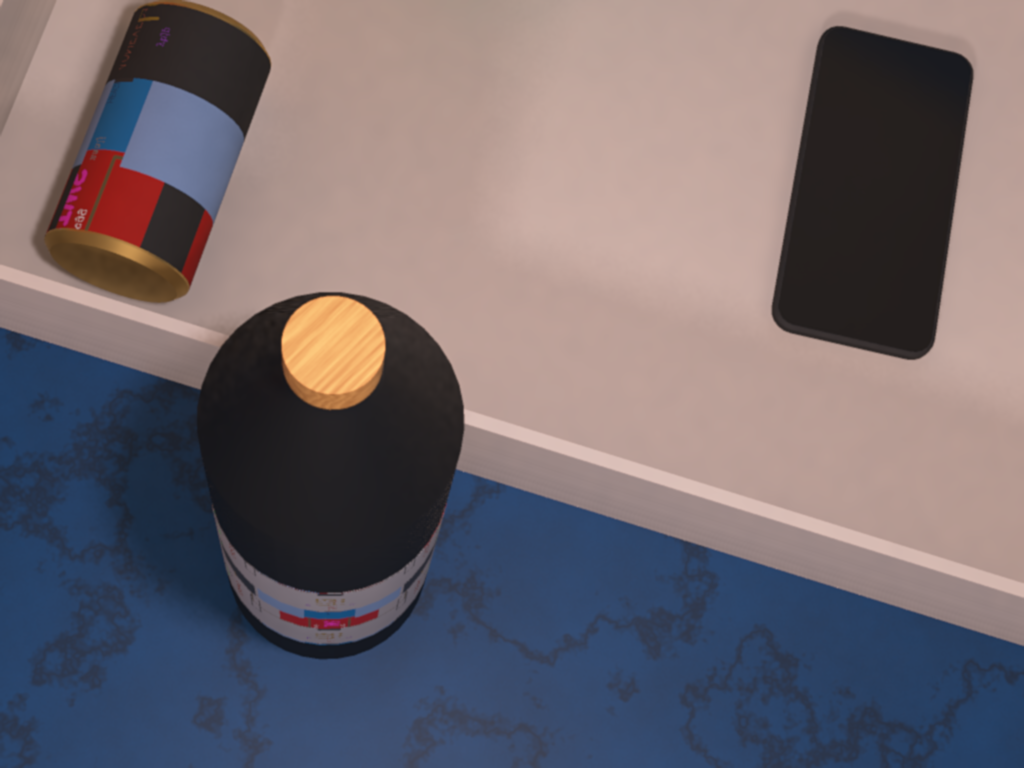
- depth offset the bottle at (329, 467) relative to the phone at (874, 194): -32.6 cm
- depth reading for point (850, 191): 93.1 cm
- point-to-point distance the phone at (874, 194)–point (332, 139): 25.8 cm
